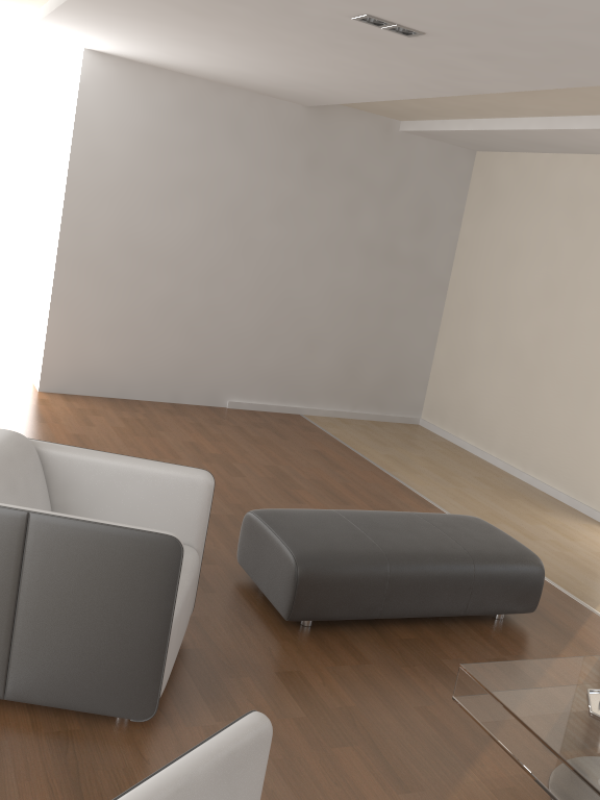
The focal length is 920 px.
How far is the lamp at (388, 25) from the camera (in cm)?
395.8
